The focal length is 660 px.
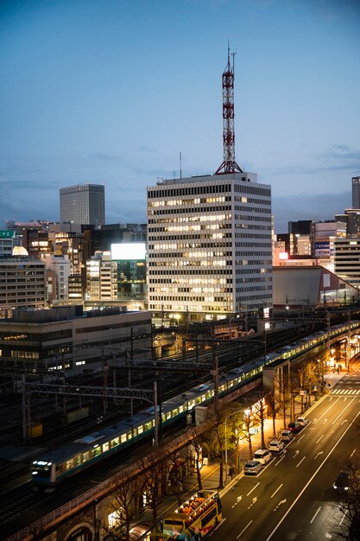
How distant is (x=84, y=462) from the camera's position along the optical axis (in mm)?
38281

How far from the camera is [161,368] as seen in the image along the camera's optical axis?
5134 centimetres

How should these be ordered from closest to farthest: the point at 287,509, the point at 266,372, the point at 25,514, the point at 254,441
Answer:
the point at 25,514 < the point at 287,509 < the point at 254,441 < the point at 266,372

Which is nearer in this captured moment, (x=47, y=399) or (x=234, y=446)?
(x=234, y=446)

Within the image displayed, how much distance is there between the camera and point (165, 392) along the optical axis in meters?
60.8

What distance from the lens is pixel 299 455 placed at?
164 feet

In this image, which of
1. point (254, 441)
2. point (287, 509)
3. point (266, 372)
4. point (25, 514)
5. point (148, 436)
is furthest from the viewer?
point (266, 372)

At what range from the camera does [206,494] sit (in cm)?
3878

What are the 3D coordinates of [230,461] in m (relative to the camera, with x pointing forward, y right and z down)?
(49.03, 3.79, 14.22)

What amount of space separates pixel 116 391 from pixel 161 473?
2269 cm

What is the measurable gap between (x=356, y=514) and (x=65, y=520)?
14.4 metres

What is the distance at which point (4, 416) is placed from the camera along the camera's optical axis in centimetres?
5566

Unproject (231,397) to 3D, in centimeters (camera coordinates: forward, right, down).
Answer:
(5753, 452, 1104)

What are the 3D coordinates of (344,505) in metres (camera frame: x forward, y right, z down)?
(37.22, 9.31, 13.28)

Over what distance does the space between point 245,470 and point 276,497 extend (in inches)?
205

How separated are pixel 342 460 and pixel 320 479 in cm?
484

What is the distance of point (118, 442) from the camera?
138ft

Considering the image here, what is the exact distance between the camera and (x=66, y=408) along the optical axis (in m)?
55.6

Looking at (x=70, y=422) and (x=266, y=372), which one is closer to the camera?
(x=70, y=422)

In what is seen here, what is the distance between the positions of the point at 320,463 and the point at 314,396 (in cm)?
2515

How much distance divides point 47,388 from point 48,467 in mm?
22178

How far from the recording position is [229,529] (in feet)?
120

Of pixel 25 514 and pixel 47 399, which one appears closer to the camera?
pixel 25 514
